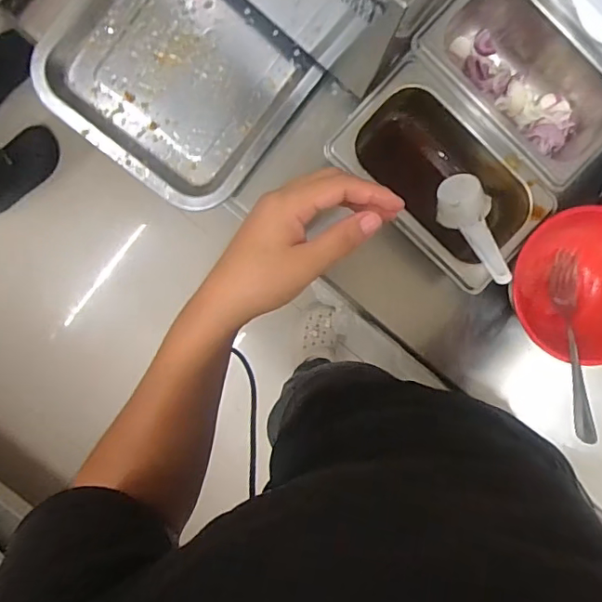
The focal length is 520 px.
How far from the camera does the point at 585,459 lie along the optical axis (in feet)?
1.736

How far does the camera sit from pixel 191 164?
47.2cm

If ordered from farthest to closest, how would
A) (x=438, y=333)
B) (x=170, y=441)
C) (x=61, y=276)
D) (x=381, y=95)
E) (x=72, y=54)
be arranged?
1. (x=61, y=276)
2. (x=438, y=333)
3. (x=72, y=54)
4. (x=381, y=95)
5. (x=170, y=441)

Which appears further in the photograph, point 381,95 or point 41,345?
point 41,345

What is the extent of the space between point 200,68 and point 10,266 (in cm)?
112.6

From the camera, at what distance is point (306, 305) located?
3.929 ft

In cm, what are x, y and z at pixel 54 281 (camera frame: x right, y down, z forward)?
(-70.6, -5.5, 148.7)

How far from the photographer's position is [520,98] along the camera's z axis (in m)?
0.459

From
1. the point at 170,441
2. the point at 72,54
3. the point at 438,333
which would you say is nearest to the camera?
the point at 170,441

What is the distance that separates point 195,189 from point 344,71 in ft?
0.568

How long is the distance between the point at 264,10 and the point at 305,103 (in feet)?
0.280

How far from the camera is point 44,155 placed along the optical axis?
1.172 m

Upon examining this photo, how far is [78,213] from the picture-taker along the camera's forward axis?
139.7 centimetres

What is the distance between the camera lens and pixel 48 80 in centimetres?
44.6

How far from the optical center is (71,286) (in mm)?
1532

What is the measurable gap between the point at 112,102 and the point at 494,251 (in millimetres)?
355

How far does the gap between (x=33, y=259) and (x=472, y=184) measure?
4.269 ft

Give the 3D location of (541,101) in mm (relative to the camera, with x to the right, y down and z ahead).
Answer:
(215, -178, 464)

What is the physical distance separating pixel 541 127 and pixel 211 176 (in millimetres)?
297

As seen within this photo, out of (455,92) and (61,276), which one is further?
(61,276)

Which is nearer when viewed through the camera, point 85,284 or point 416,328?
point 416,328

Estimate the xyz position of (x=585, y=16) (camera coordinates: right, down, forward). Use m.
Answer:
(0.218, -0.218, 0.397)

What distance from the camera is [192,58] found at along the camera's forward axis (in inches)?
18.27
